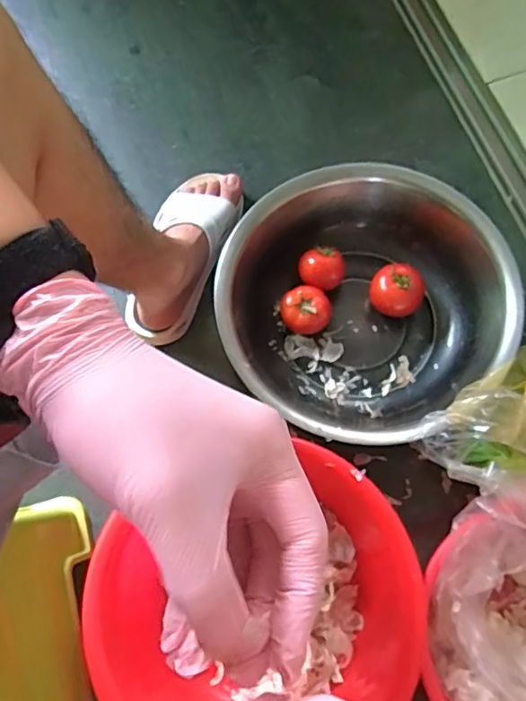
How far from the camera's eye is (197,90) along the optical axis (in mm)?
946

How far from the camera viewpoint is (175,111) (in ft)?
3.06

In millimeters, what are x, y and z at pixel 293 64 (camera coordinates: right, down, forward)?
(53, -492, 955)

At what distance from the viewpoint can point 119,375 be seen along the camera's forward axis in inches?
7.74

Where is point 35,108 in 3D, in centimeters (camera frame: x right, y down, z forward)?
(-14.6, -15.5, 35.5)

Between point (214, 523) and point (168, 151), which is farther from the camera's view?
point (168, 151)

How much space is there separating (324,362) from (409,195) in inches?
9.99

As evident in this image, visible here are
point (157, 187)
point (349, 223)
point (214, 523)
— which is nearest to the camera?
point (214, 523)

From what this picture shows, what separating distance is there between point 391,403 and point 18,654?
1.819 feet

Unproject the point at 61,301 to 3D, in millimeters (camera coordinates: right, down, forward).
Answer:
(-74, -18, 204)

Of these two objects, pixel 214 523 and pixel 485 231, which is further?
pixel 485 231

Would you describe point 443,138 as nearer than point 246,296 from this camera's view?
No

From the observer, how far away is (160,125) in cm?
92.5

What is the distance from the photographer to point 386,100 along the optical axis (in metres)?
0.91

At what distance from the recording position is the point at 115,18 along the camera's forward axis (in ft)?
3.19

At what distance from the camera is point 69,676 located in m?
0.65

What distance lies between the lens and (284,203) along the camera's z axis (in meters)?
0.76

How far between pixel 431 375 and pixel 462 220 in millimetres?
210

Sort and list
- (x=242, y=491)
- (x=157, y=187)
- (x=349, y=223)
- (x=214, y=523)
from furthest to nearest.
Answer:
1. (x=157, y=187)
2. (x=349, y=223)
3. (x=242, y=491)
4. (x=214, y=523)

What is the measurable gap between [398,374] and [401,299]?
103 millimetres

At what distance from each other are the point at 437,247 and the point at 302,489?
64.1 cm

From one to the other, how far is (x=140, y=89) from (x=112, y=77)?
48 mm

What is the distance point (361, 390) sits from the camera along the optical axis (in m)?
0.76
